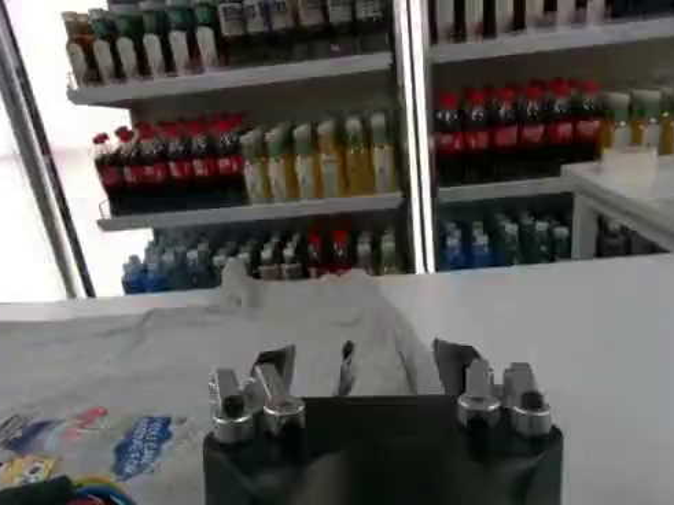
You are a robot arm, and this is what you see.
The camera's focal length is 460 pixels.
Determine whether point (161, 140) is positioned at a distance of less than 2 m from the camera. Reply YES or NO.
YES
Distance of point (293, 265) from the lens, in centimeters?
132.4 cm
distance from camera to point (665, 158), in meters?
0.965 m
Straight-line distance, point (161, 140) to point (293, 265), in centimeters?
51.5 cm
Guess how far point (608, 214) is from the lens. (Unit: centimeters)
88.3 cm
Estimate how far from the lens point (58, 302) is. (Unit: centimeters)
56.8 cm
